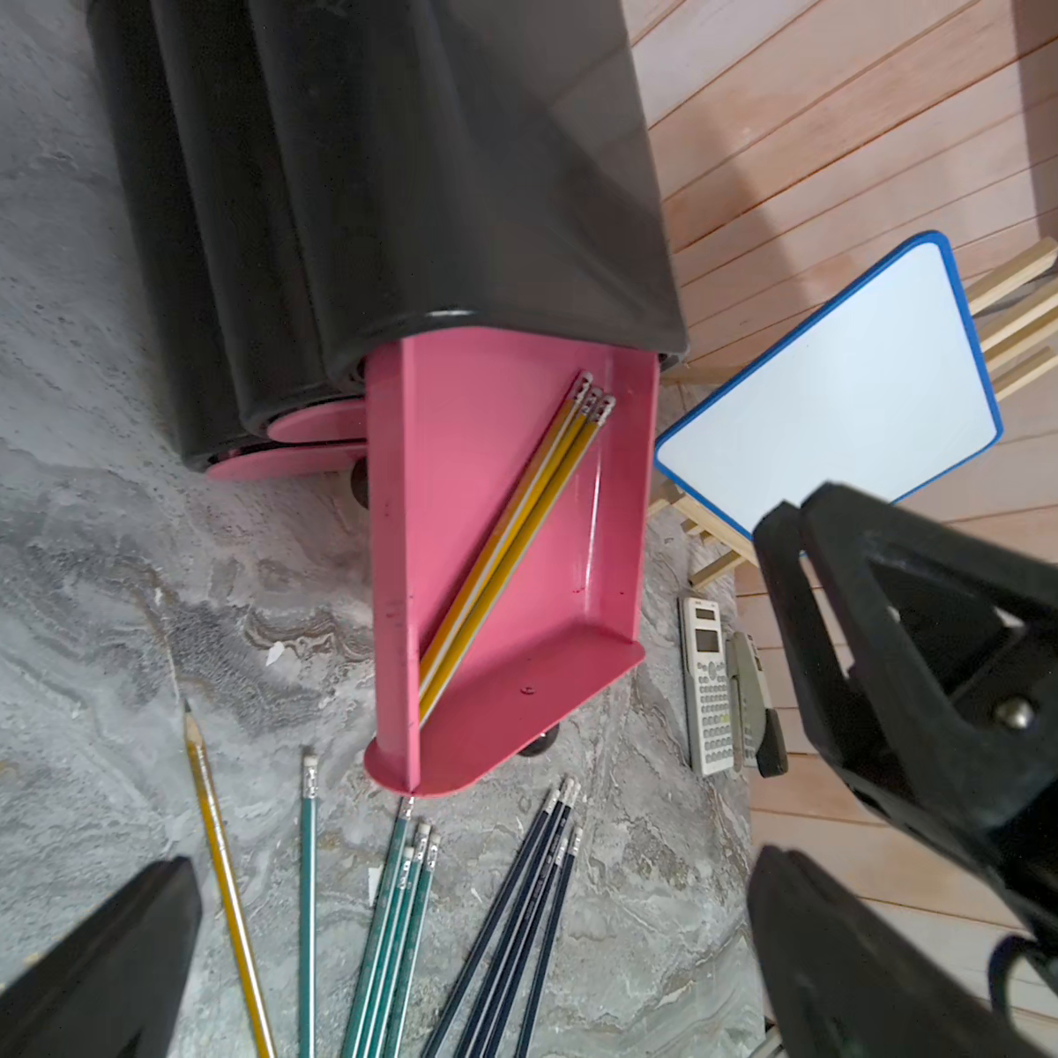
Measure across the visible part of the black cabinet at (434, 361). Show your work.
Real size ≈ 22.7 cm
Endpoints: (177, 416), (682, 310)
Apparent size = sqrt((682 - 177)^2 + (416 - 310)^2) = 516 px
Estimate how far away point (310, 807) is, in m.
0.297
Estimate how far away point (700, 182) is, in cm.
53.5
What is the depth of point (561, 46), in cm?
22.3
